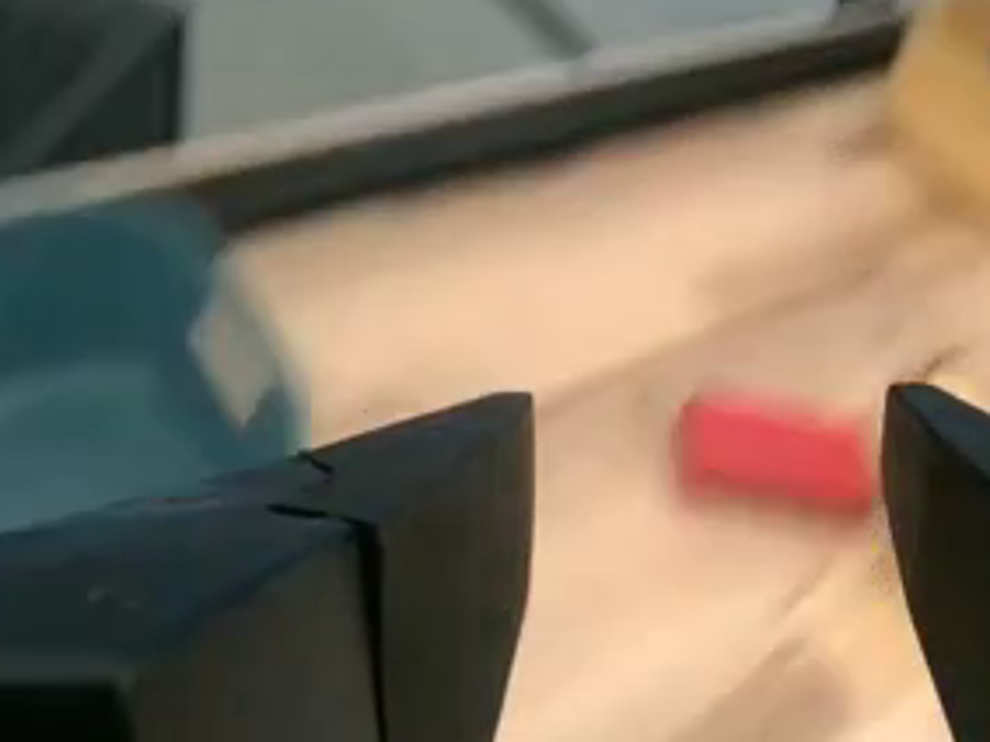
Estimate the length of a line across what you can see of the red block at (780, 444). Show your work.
Real size: about 3.1 cm
Endpoints: (772, 499), (786, 405)
Size in the image = sqrt((786 - 772)^2 + (499 - 405)^2) = 95 px
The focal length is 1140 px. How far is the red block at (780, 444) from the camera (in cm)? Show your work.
Depth = focal length * real size / size in the image = 1140 * 3.1 / 95 = 37.2 cm
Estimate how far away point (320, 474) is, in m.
0.080
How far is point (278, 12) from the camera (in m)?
1.818
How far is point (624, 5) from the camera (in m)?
2.131
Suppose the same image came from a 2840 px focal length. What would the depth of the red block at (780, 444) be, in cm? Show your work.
Depth = focal length * real size / size in the image = 2840 * 3.1 / 95 = 92.7 cm
